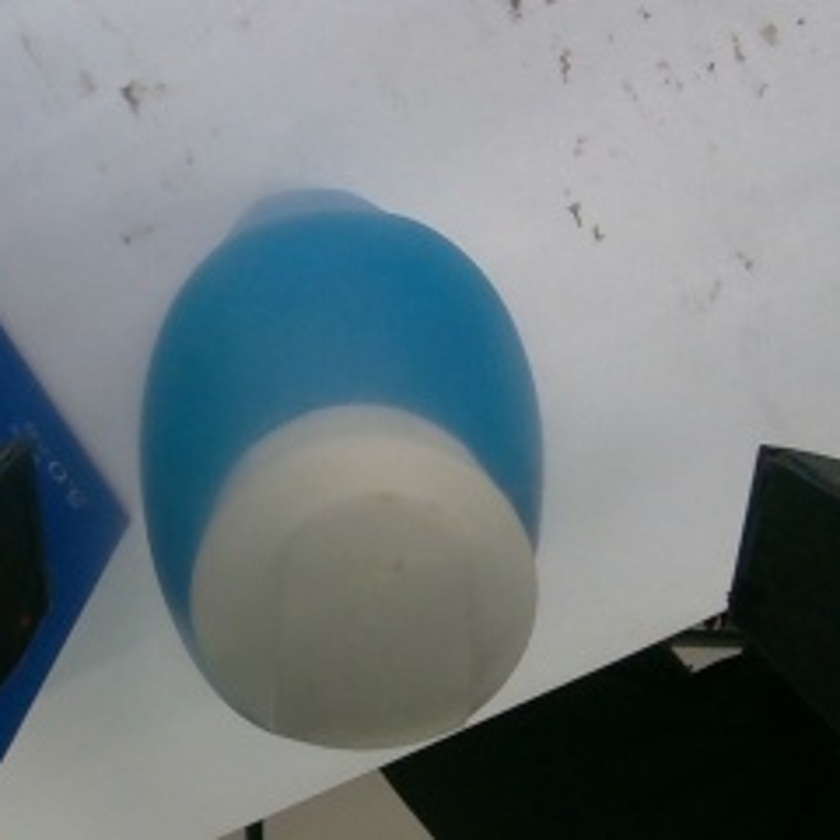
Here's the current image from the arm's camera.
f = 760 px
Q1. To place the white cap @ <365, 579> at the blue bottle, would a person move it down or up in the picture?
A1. Up.

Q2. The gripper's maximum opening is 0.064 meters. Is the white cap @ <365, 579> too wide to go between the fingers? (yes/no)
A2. No.

